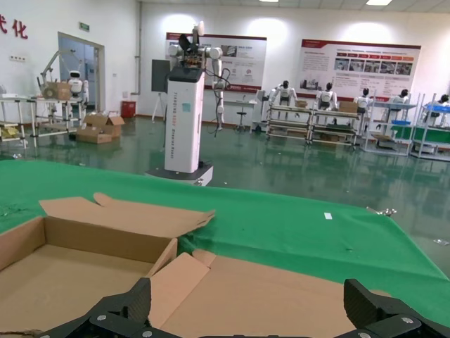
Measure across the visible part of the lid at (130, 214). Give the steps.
True span ≈ 31.0 cm
Opposite edges: (41, 201), (201, 226)
Apparent span = √((201 - 41)² + (226 - 201)²) = 162 px
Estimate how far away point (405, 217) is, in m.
2.82
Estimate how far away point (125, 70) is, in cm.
690.3
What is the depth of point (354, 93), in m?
6.43
